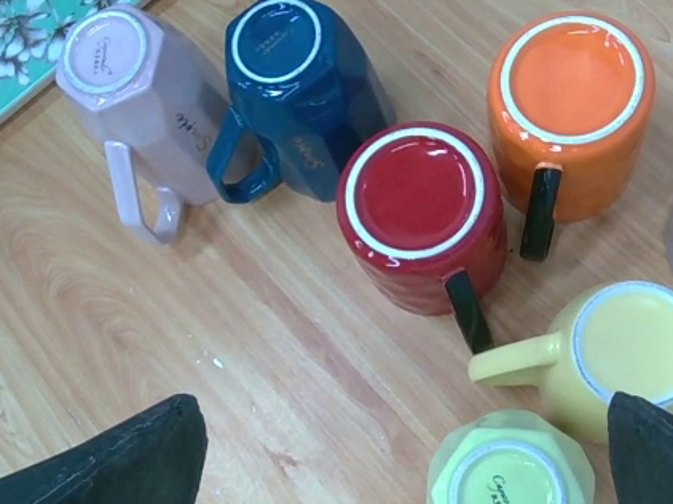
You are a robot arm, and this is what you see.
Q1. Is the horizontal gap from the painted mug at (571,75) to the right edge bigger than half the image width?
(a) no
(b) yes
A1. a

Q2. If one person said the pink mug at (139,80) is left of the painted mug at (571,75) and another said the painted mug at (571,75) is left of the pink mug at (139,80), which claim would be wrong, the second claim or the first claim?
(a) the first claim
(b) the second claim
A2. b

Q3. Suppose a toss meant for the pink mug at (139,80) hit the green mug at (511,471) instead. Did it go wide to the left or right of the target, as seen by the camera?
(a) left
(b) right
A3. b

